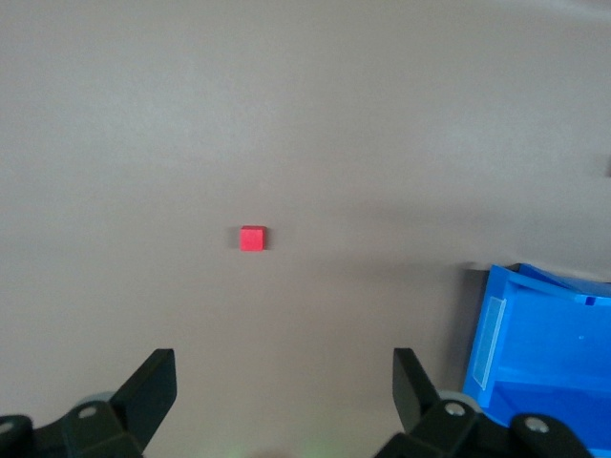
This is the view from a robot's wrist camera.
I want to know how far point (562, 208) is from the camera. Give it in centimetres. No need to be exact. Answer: Maybe 61 centimetres.
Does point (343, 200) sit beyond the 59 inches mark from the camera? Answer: No.
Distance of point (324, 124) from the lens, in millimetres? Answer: Approximately 582 millimetres.
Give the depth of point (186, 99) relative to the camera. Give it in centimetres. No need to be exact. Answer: Roughly 57 centimetres.
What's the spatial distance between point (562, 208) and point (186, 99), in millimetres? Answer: 635 millimetres or so.
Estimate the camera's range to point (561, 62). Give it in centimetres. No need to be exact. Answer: I'd estimate 57 centimetres.
